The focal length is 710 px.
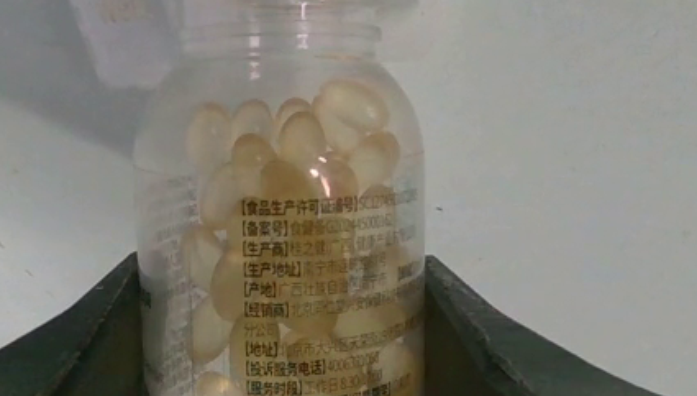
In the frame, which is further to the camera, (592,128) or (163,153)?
(592,128)

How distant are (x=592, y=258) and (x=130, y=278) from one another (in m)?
0.122

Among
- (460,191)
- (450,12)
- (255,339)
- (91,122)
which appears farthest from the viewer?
(91,122)

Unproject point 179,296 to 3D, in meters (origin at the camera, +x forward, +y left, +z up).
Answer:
(0.111, 0.027, -0.016)

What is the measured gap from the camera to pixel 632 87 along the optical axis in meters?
0.163

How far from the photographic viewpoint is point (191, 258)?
109mm

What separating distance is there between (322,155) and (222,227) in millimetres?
19

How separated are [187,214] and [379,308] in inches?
1.31

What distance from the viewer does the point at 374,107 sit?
11.1cm

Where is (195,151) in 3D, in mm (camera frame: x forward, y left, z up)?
(108, 24, 7)

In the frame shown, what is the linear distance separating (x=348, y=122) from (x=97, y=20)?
11.9 cm

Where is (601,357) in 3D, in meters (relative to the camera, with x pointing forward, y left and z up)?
(0.206, -0.071, -0.045)

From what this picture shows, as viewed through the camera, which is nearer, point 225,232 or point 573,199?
point 225,232

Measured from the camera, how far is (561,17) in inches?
6.27

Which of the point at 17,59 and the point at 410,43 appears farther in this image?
the point at 17,59

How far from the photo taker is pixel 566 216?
0.185 m

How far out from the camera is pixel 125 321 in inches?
4.32

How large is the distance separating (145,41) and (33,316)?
0.143 m

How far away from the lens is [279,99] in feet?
0.350

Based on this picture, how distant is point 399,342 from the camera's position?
11.4cm

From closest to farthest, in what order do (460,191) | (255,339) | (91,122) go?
1. (255,339)
2. (460,191)
3. (91,122)

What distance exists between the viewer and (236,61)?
4.29 inches
